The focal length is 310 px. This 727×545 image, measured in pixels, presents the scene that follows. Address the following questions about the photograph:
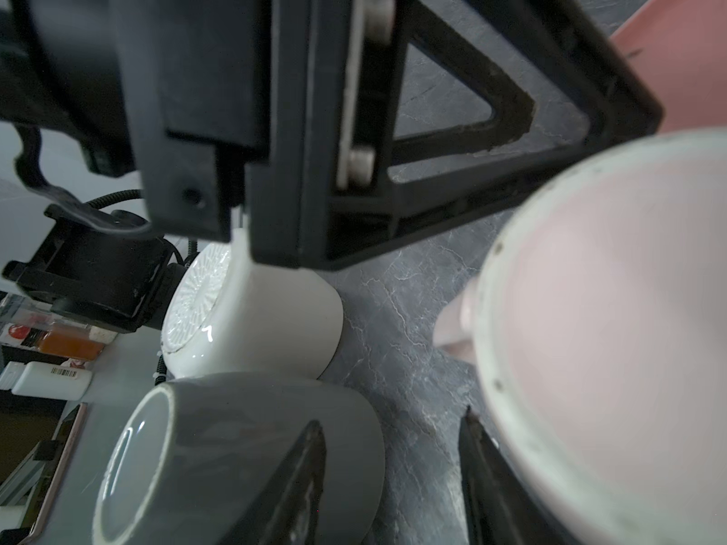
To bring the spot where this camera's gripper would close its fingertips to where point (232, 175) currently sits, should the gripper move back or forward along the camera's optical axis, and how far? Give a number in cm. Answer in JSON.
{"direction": "back", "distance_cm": 3.6}

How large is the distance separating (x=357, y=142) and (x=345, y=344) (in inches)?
6.95

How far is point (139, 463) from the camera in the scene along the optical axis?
12.8 cm

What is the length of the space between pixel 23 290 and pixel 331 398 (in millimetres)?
242

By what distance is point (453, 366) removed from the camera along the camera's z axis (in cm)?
16.1

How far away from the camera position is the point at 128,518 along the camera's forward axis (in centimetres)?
11.2

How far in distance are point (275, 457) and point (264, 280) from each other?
0.087 m

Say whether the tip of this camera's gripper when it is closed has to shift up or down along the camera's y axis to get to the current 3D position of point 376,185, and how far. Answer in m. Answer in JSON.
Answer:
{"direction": "up", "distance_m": 0.064}

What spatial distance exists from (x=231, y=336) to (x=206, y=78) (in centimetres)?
14.3

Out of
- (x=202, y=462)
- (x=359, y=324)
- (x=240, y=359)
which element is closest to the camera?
(x=202, y=462)

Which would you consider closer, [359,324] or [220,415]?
[220,415]

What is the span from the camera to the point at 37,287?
0.786 ft

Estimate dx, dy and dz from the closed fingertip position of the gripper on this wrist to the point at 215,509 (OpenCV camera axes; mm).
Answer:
(-59, 30, 20)

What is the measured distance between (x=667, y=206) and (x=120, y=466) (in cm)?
19.4

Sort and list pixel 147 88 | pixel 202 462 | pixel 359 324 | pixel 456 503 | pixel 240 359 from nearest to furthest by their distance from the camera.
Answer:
1. pixel 147 88
2. pixel 202 462
3. pixel 456 503
4. pixel 240 359
5. pixel 359 324

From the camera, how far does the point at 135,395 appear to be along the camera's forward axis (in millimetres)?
437

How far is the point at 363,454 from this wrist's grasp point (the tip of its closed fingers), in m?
0.075

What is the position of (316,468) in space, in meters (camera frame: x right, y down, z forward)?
(-0.013, 0.052, 0.090)

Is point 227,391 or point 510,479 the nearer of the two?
point 510,479

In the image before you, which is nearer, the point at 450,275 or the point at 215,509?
the point at 215,509

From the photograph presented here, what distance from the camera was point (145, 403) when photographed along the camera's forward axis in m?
0.143

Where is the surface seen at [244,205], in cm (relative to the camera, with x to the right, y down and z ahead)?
(-2.4, -1.3, 6.5)

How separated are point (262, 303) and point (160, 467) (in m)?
0.084

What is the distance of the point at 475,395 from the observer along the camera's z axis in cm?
14.8

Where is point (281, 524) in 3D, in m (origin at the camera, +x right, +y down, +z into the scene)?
(-0.016, 0.048, 0.066)

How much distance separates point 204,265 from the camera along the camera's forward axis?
0.699 ft

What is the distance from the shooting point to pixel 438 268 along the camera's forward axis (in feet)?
0.630
